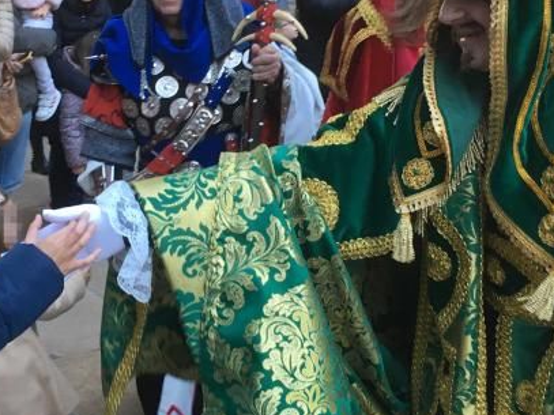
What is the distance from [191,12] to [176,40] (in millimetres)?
116

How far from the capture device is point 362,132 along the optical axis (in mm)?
2176

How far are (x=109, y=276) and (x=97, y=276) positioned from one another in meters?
3.35

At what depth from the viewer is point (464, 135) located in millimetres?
2004

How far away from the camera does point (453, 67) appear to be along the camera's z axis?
6.85ft

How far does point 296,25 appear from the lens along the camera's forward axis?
11.0 feet

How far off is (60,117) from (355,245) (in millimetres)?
4281

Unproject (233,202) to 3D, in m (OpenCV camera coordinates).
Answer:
(-0.09, -0.01, 2.10)

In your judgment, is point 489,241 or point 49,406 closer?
point 489,241

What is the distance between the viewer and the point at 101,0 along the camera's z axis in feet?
20.7

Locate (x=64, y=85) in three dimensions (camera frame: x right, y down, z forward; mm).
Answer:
(-1303, -752, 5956)

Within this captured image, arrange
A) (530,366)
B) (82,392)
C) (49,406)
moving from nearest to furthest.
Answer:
1. (530,366)
2. (49,406)
3. (82,392)

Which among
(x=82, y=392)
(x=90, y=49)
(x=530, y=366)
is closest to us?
(x=530, y=366)

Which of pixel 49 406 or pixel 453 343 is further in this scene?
pixel 49 406

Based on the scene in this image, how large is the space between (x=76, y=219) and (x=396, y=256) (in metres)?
0.66

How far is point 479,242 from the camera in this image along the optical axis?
1992 millimetres

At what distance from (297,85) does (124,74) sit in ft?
2.21

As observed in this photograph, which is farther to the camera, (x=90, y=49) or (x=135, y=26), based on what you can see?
(x=90, y=49)

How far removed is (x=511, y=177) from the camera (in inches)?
75.5

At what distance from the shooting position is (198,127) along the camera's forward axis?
3.50 m

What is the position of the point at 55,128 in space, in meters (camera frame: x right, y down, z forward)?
(-1.41, -0.50, 6.18)

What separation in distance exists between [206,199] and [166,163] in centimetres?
141

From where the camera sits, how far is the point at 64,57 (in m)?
5.97
